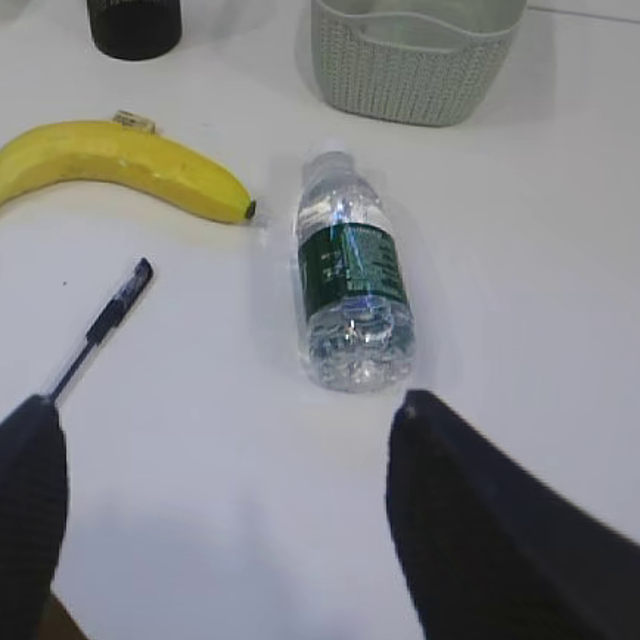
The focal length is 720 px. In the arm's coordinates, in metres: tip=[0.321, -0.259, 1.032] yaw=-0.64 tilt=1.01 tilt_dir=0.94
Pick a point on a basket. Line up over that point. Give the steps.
Basket: at (392, 53)
Spot straight below the gripper: (219, 626)
Error right in the image ~ 0.127 m
Error up in the image ~ 0.354 m
Image right, in the arm's axes = (cos(yaw), sin(yaw)) = (cos(-0.64), sin(-0.64)) = (0.802, -0.597)
Image up, in the arm's axes = (-sin(yaw), cos(yaw)) = (0.597, 0.802)
Move = error right * image right + error up * image up = 0.127 * (0.802, -0.597) + 0.354 * (0.597, 0.802) = (0.313, 0.208) m
Target = tip + move = (0.321, -0.259) + (0.313, 0.208) = (0.634, -0.051) m
Distance to move = sqrt(0.313**2 + 0.208**2) = 0.376 m
Lined up already (within 0.02 m)? 0.376 >= 0.02, so no
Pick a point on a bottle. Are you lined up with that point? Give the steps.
Bottle: at (360, 319)
Spot straight below the gripper: (219, 626)
Error right in the image ~ 0.078 m
Error up in the image ~ 0.140 m
Image right, in the arm's axes = (cos(yaw), sin(yaw)) = (cos(-0.64), sin(-0.64)) = (0.802, -0.597)
Image up, in the arm's axes = (-sin(yaw), cos(yaw)) = (0.597, 0.802)
Move = error right * image right + error up * image up = 0.078 * (0.802, -0.597) + 0.140 * (0.597, 0.802) = (0.146, 0.066) m
Target = tip + move = (0.321, -0.259) + (0.146, 0.066) = (0.467, -0.193) m
Distance to move = sqrt(0.146**2 + 0.066**2) = 0.160 m
Lined up (within 0.02 m)? 0.160 >= 0.02, so no
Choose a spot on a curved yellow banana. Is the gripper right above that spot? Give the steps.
Curved yellow banana: at (111, 152)
Spot straight below the gripper: (219, 626)
Error right in the image ~ -0.071 m
Error up in the image ~ 0.295 m
Image right, in the arm's axes = (cos(yaw), sin(yaw)) = (cos(-0.64), sin(-0.64)) = (0.802, -0.597)
Image up, in the arm's axes = (-sin(yaw), cos(yaw)) = (0.597, 0.802)
Move = error right * image right + error up * image up = -0.071 * (0.802, -0.597) + 0.295 * (0.597, 0.802) = (0.119, 0.279) m
Target = tip + move = (0.321, -0.259) + (0.119, 0.279) = (0.440, 0.020) m
Distance to move = sqrt(0.119**2 + 0.279**2) = 0.303 m
Lined up (within 0.02 m)? 0.303 >= 0.02, so no
